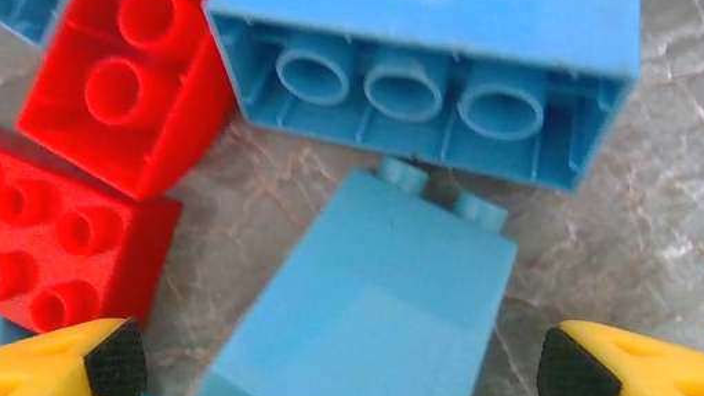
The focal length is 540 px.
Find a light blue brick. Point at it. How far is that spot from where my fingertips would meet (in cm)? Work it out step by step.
Where the fingertips would meet: pixel (342, 347), depth ≈ 9.4 cm
Light blue brick: pixel (363, 347), depth ≈ 7.2 cm
Ahead = object depth - fingertip depth = 7.2 - 9.4 = -2.2 cm
Right of the fingertips ≈ 0.3 cm
Down from the fingertips ≈ -0.8 cm
Distance = √(ahead² + right² + down²) = √((-2.2)² + 0.3² + (-0.8)²) = 2.4 cm
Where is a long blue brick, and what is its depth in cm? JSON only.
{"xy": [434, 64], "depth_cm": 8.5}
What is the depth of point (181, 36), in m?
0.102
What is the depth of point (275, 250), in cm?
11.7
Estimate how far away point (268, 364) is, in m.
0.067
